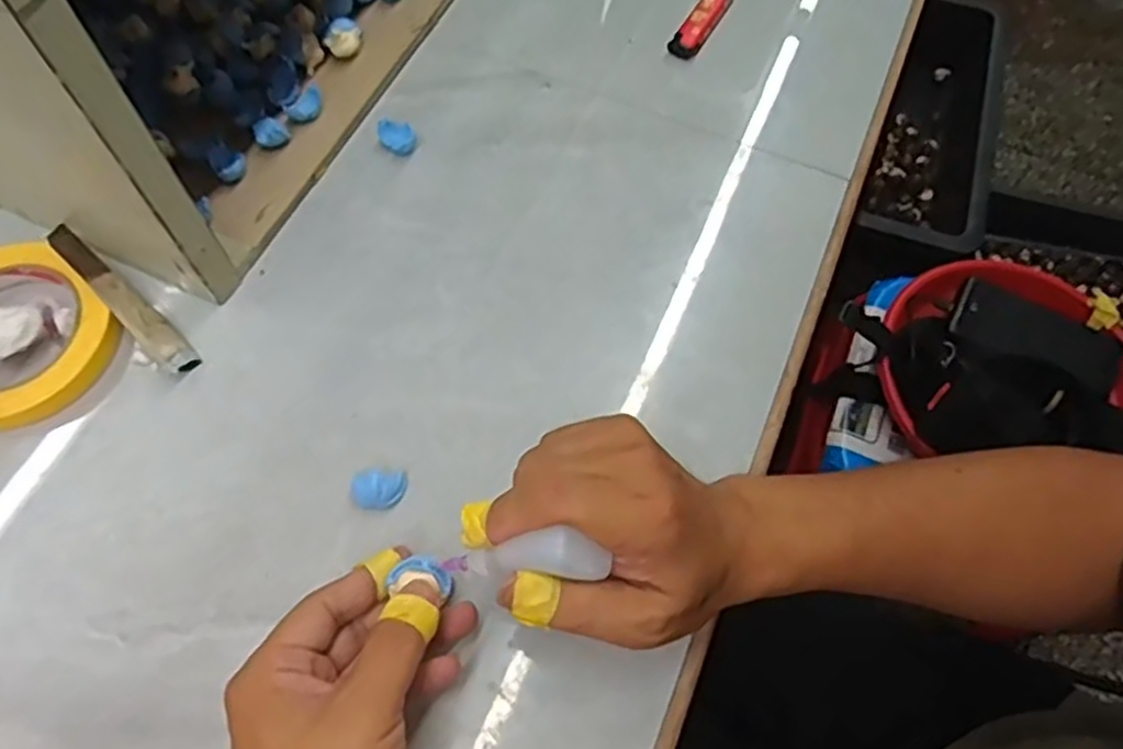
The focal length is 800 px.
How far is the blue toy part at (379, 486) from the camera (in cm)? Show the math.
Edges: (349, 488), (407, 488)
Physical size ≈ 3.0 cm
Apparent size = 407 - 349 = 58 px
Depth = focal length * physical size / apparent size = 800 * 3.0 / 58 = 41.4 cm
